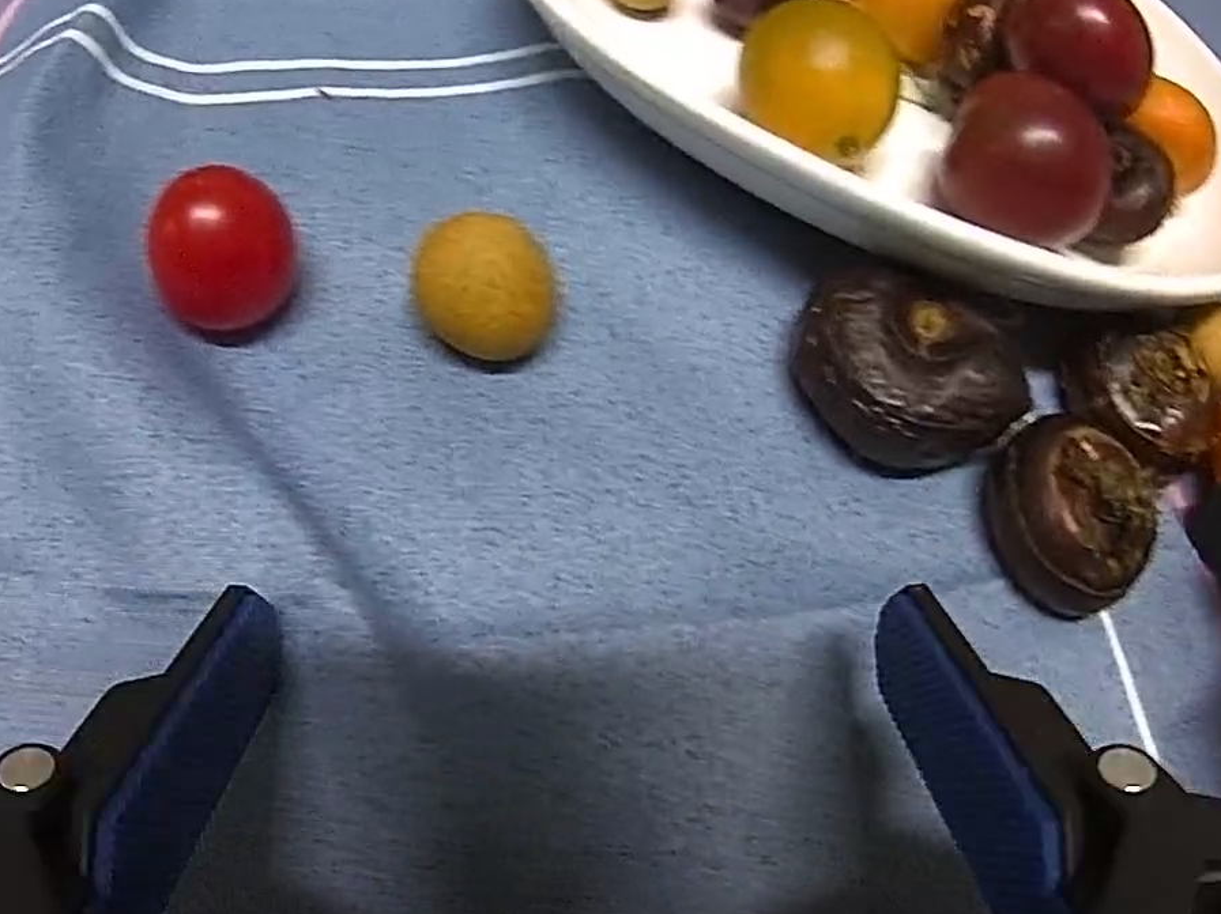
### Along the camera's axes, how far is it from the tan longan at (x=483, y=287) to the red cherry tomato at (x=221, y=249) in each of left/right, up/down and forward/back?
4.6 cm to the left / 0.7 cm up / 0.6 cm back

### Is the tan longan at (x=483, y=287) wider than 4 cm in width?
no

### Pretend the robot grabs the blue striped cloth at (x=41, y=505) and brings it to the tan longan at (x=483, y=287). Does the gripper carry it left or right in the frame?
right

### Given the blue striped cloth at (x=41, y=505), is the red cherry tomato at (x=221, y=249) down or up from it in the picture?
up

